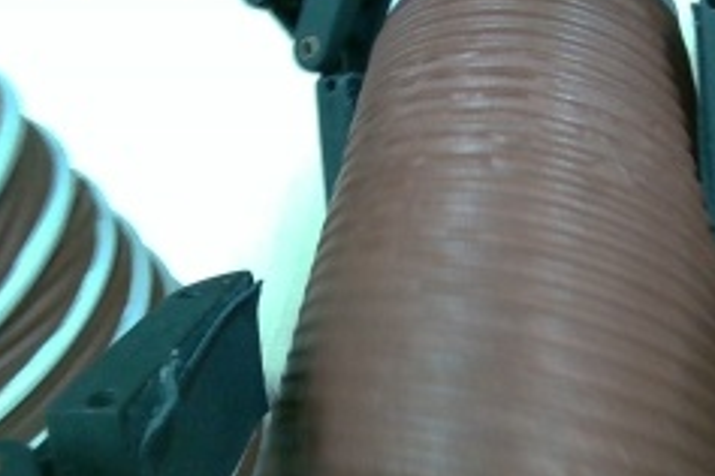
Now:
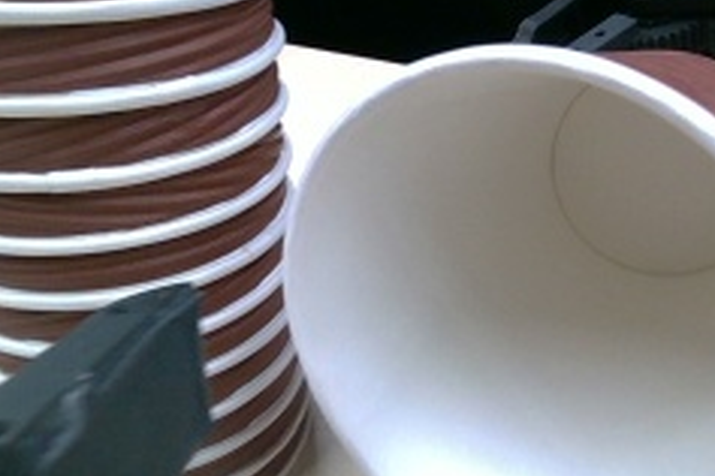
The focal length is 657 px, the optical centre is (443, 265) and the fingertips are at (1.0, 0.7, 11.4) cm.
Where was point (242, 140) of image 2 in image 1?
[21, 276]
